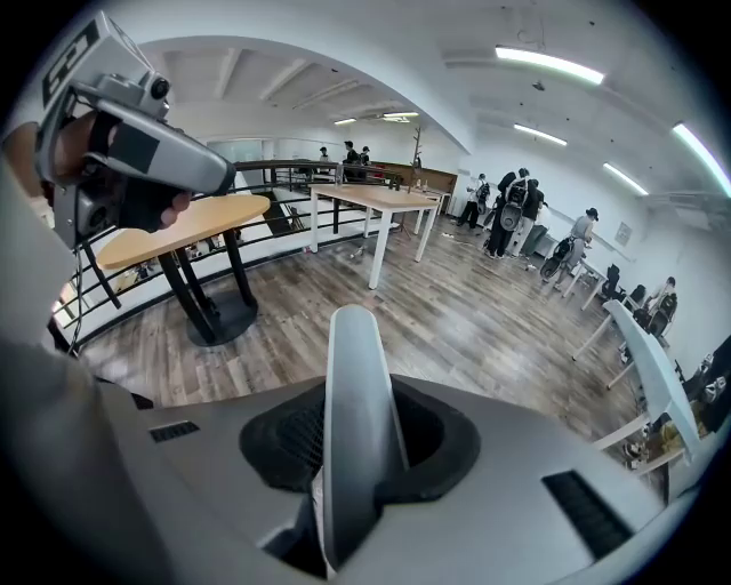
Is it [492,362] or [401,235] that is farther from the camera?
[401,235]

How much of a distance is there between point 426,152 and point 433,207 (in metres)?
4.78

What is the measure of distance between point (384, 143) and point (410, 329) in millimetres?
6888

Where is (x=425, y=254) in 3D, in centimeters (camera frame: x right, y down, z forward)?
(87.1, -50.1, 232.1)

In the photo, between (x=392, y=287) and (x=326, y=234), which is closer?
(x=392, y=287)

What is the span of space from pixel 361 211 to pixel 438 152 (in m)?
4.03

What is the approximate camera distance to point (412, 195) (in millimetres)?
1671

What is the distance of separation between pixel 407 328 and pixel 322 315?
2.032 ft

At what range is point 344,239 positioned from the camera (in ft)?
7.58

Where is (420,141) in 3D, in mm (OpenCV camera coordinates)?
(1867, -4830, 4439)

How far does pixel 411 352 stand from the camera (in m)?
1.06

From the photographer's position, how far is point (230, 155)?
450.0cm

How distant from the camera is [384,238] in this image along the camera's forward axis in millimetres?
1251

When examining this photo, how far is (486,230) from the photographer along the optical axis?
4.37 m

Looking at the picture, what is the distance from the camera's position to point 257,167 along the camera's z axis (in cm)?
121.5

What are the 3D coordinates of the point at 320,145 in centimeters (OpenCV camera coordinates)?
(-158.3, -532.9, 520.8)

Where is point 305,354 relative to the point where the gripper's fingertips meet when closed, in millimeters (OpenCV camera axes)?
(-337, 333, 861)

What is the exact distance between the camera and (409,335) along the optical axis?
3.845 feet

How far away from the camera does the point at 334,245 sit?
7.203ft

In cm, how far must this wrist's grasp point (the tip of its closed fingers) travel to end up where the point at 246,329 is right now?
122.0

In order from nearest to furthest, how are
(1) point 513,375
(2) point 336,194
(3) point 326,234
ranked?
1. (1) point 513,375
2. (2) point 336,194
3. (3) point 326,234

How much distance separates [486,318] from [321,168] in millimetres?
2271

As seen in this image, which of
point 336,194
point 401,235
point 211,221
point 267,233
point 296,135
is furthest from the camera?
point 296,135

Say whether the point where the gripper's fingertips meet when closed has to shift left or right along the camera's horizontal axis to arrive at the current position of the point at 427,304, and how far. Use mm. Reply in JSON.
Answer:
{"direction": "right", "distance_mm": 573}

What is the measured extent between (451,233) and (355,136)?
6.08 metres

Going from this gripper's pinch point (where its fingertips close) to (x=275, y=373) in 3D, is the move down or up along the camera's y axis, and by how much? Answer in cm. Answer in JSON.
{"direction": "down", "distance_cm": 40.8}
